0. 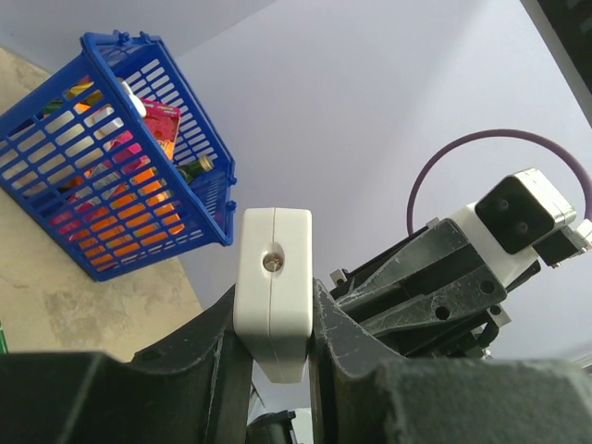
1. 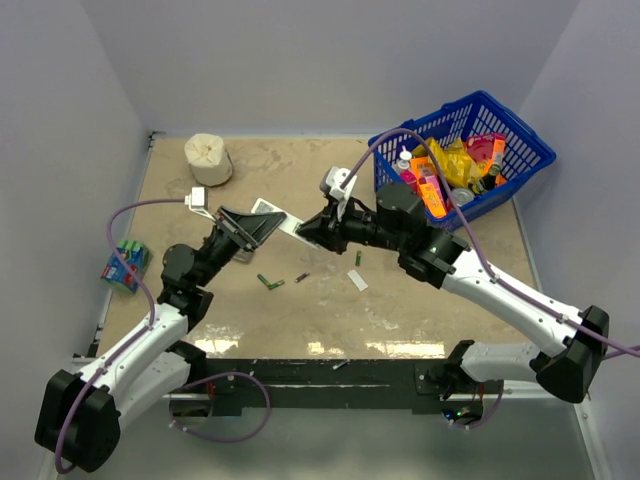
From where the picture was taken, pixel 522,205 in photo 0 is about 219 millimetres away.
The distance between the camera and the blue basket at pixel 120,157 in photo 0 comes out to 433 millimetres.
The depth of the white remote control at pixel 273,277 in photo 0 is 90 millimetres.
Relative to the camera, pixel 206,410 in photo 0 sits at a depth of 64 millimetres.
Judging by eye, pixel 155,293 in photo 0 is 649 millimetres from the camera.
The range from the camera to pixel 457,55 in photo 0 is 784 millimetres.
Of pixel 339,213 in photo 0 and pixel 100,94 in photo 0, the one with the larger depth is pixel 339,213 in photo 0.
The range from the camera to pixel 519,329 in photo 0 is 783 millimetres.
